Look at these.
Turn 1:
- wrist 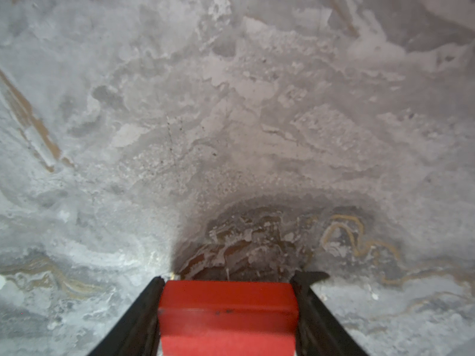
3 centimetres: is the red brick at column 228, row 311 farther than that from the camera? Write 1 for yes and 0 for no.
1
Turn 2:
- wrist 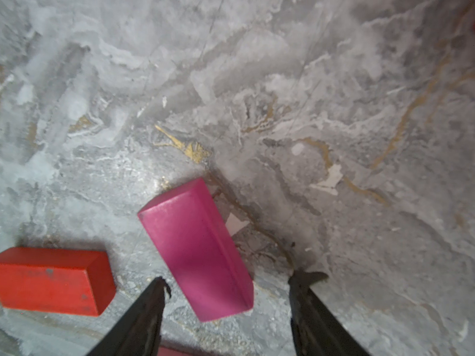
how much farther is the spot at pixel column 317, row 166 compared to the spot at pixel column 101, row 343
Around 2.6 centimetres
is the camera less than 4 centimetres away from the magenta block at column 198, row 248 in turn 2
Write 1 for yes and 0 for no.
0
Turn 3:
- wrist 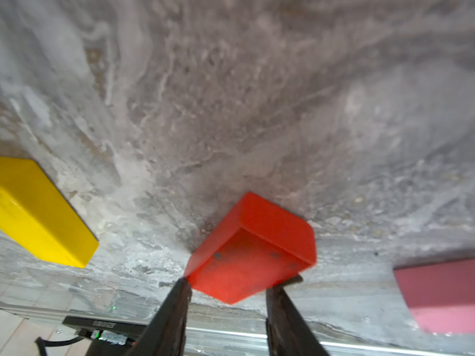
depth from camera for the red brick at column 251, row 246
Around 6.6 centimetres
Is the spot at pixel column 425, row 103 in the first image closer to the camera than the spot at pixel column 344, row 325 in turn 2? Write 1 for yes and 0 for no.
1
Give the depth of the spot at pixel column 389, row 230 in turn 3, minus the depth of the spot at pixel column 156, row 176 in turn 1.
-2.3 centimetres
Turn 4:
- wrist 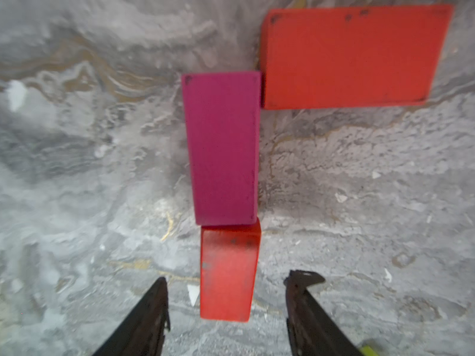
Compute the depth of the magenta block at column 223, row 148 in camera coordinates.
Around 7.8 centimetres
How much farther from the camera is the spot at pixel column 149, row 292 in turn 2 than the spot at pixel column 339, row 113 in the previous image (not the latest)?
3.4 centimetres
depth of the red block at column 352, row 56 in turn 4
Around 6.9 centimetres
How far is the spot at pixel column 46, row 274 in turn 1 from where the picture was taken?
Around 10.7 centimetres
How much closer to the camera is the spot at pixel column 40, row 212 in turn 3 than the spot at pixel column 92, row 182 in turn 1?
2.1 centimetres
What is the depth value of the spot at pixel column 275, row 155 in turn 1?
Around 9.2 centimetres
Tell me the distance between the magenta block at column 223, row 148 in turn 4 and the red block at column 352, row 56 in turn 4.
Around 5.3 centimetres
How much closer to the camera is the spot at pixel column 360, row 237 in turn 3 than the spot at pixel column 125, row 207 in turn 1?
2.2 centimetres
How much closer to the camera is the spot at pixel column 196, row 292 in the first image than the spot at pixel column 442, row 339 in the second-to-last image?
4.7 centimetres
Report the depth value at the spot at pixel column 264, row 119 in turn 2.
Around 8.1 centimetres
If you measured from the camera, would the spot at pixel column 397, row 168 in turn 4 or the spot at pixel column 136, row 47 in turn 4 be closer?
The spot at pixel column 136, row 47 in turn 4
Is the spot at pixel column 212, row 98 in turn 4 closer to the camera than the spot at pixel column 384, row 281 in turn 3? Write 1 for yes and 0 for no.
1
